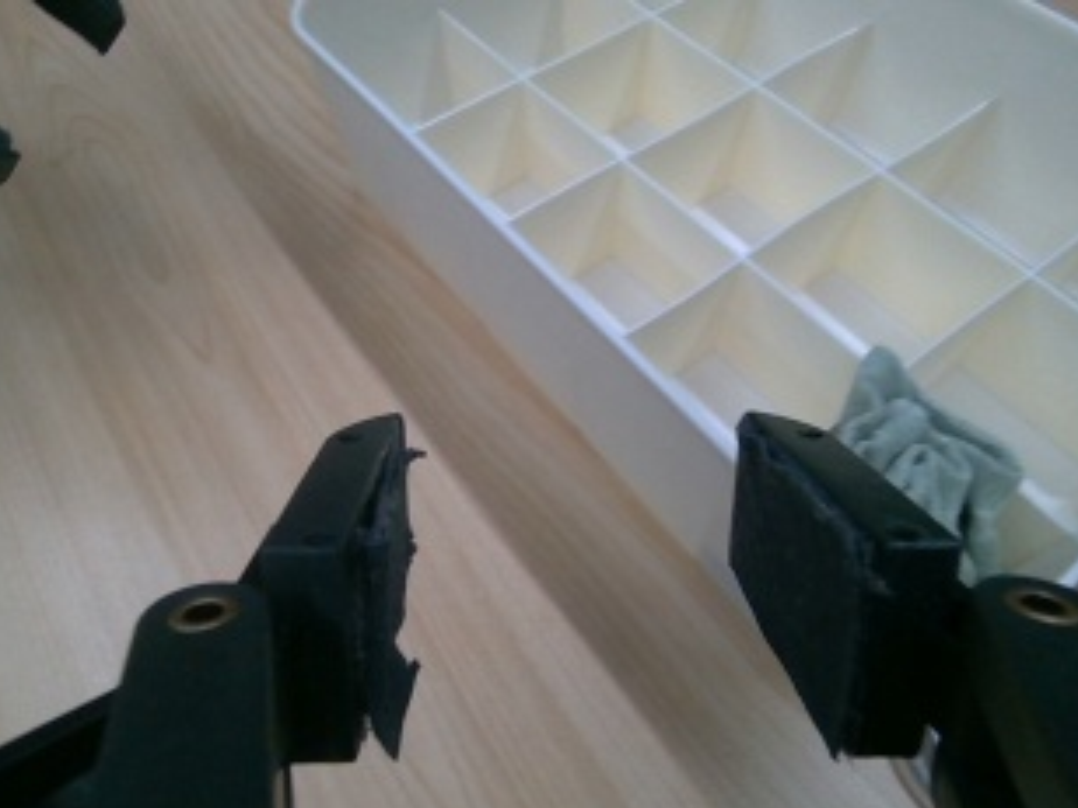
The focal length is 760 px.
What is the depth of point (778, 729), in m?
0.213
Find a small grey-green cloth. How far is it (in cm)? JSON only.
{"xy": [953, 466], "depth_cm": 19.3}
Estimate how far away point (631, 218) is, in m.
0.273
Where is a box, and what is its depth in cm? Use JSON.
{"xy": [726, 190], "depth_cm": 31.2}
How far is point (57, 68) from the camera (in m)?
0.383
